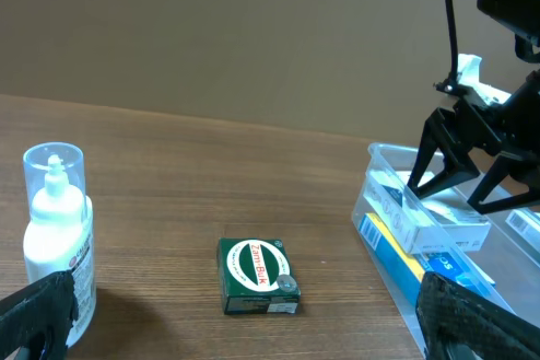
How far the fingers are from the bottle seen at [59, 240], in inches? -> 5.7
Is the gripper lined up with the small green box seen at [256, 281] to within 2 inches? -> nope
Camera-to-small green box seen at [256, 281] range, in inches? -> 11.5
